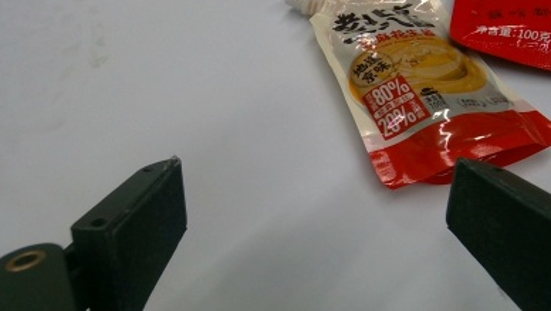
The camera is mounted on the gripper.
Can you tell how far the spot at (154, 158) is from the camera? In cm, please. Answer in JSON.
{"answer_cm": 17.0}
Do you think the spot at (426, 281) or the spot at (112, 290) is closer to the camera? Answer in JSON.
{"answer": "spot at (112, 290)"}
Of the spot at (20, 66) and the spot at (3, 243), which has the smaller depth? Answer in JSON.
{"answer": "spot at (3, 243)"}
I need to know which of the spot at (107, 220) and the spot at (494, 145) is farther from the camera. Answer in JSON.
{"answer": "spot at (494, 145)"}
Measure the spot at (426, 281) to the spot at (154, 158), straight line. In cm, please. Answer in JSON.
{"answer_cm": 14.5}
